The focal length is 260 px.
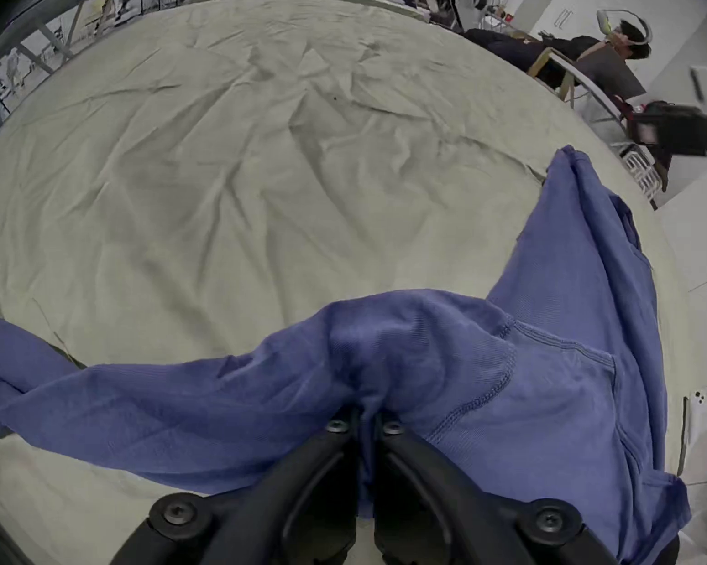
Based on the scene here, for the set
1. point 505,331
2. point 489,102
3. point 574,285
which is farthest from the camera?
point 489,102

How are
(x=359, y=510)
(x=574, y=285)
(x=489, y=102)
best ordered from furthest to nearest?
(x=489, y=102) > (x=574, y=285) > (x=359, y=510)

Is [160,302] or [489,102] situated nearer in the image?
[160,302]

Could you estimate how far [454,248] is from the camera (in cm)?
12.3

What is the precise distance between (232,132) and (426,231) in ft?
0.40

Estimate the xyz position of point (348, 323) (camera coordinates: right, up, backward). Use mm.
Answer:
(-2, -15, -95)

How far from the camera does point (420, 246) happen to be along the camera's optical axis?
0.387 feet

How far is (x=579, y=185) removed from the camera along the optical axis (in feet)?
0.60

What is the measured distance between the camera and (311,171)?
0.12 meters

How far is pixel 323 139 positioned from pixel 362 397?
0.13 meters

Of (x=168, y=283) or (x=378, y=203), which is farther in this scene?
(x=378, y=203)

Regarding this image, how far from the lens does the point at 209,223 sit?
9.9 centimetres

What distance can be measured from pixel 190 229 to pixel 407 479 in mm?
122

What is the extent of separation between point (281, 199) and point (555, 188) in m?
0.22

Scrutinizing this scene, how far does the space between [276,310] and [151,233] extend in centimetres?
6.9

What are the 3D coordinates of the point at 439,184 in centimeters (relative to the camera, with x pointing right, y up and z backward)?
(4.9, 5.8, -14.0)

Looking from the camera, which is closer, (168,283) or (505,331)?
(168,283)

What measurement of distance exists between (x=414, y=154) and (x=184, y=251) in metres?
0.14

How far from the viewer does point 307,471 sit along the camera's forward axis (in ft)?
0.20

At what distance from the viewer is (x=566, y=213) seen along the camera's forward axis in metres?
0.16

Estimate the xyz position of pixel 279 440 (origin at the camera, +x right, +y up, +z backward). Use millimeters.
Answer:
(-30, -62, -88)

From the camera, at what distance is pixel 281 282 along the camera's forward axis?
0.318ft

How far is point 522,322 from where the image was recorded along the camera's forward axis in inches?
4.56
